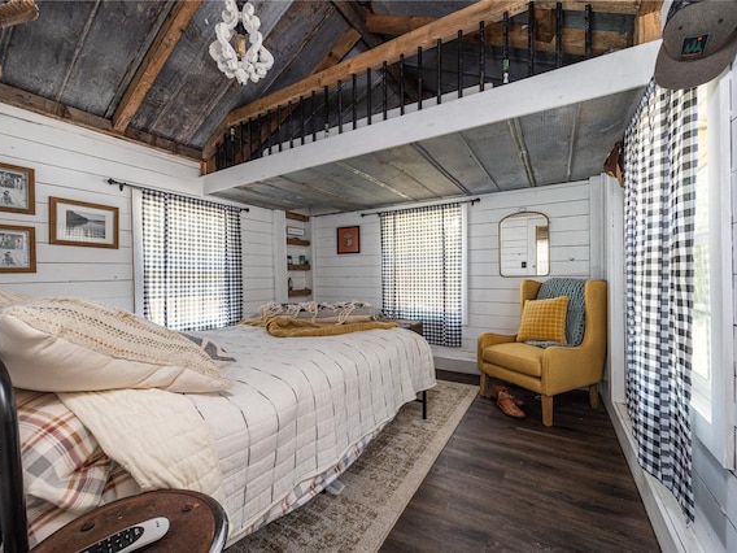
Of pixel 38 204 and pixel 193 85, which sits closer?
pixel 38 204

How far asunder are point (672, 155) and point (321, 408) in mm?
1872

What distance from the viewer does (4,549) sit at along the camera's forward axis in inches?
25.8

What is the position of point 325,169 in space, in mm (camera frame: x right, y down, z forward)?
(-386, -945, 2923)

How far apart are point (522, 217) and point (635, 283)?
68.9 inches

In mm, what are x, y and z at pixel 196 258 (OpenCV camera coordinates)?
(-1834, -186, 3508)

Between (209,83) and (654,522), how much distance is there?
14.0 feet

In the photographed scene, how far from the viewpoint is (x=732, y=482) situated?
1.08 meters

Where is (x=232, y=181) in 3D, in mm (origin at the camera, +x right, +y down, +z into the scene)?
(-1376, -965, 3341)

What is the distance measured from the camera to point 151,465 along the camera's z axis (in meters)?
0.90

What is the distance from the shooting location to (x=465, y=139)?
7.74 feet

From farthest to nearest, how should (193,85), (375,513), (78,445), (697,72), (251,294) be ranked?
(251,294), (193,85), (375,513), (697,72), (78,445)

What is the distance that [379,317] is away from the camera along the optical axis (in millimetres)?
2931

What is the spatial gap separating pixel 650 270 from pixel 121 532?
222cm

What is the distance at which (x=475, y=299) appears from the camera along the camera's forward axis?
3.91 meters

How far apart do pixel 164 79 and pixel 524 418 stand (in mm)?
4100

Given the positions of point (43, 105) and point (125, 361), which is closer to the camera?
point (125, 361)

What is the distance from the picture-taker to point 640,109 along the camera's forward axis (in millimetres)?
1859

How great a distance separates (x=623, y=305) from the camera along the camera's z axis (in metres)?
2.58

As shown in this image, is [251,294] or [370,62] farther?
[251,294]

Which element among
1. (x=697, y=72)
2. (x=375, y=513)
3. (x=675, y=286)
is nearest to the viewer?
(x=697, y=72)

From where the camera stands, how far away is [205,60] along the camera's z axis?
9.26 ft

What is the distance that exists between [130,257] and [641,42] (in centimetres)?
396
